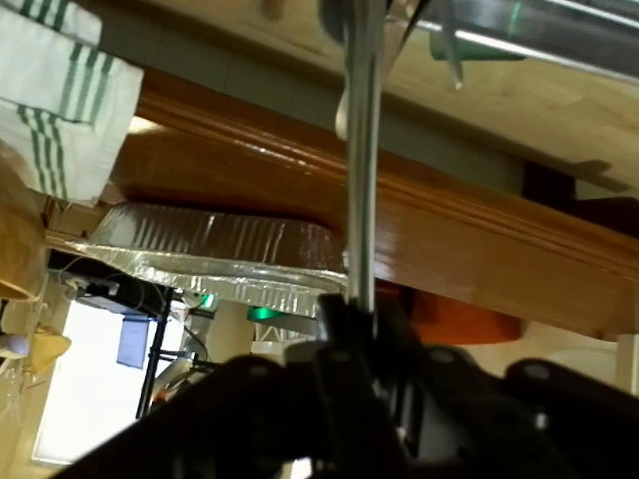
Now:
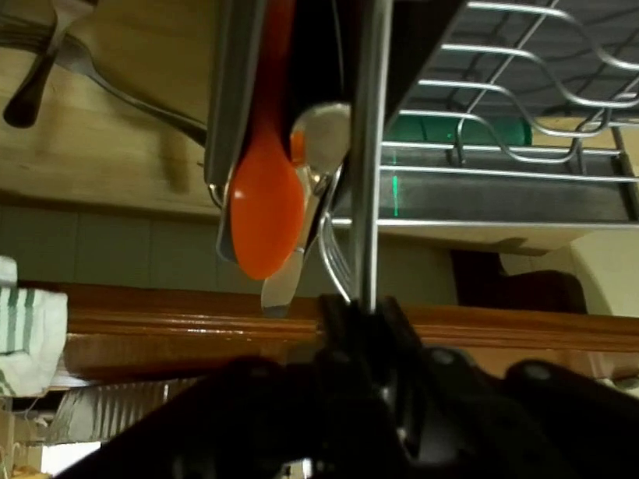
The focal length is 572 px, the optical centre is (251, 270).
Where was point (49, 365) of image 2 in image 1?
[107, 160]
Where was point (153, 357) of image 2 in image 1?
[208, 178]
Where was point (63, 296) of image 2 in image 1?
[139, 72]
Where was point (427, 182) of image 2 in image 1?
[546, 17]
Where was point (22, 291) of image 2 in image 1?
[102, 55]
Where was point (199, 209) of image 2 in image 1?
[285, 47]
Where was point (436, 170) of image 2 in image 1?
[561, 2]
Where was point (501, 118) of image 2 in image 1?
out of view
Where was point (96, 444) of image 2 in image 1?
[135, 253]
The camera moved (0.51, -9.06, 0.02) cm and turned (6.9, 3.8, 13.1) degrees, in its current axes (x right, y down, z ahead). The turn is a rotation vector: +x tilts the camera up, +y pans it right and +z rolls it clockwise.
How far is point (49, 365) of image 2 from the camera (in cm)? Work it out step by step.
In image 1: (107, 160)
Lens distortion: small
Without the rotation = (107, 160) rotated by (-6.9, -3.8, -13.1) degrees = (55, 268)
Parallax in y = 268 - 365 = -97 px
Pixels from centre = 268 - 270 = -2 px
Depth = (focal length * move down - pixels from centre * move ahead) / parallax = (572 * (-9.06) - (-2) * 0.02) / (-97) = (-5182.32 - (-0.04)) / (-97) = -5182.28 / (-97) = 53.4 cm
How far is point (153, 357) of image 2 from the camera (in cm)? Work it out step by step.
In image 1: (208, 178)
Lens distortion: small
Without the rotation = (208, 178) rotated by (-6.9, -3.8, -13.1) degrees = (159, 263)
Parallax in y = 263 - 357 = -94 px
Pixels from centre = 263 - 270 = -7 px
Depth = (focal length * move down - pixels from centre * move ahead) / parallax = (572 * (-9.06) - (-7) * 0.02) / (-94) = (-5182.32 - (-0.14)) / (-94) = -5182.18 / (-94) = 55.1 cm
